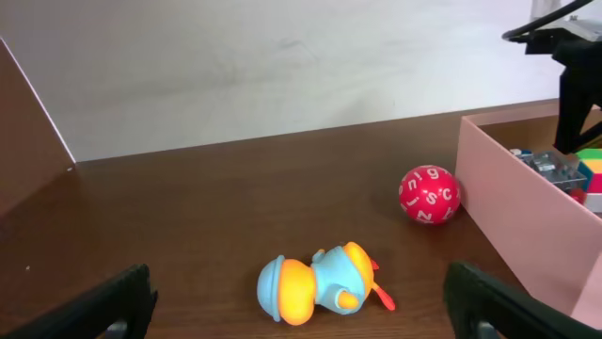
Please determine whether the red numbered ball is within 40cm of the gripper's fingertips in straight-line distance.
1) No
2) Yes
2) Yes
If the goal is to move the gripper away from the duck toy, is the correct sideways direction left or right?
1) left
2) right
1) left
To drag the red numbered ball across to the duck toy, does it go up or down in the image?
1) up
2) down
2) down
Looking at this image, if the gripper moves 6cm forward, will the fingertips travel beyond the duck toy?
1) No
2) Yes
1) No
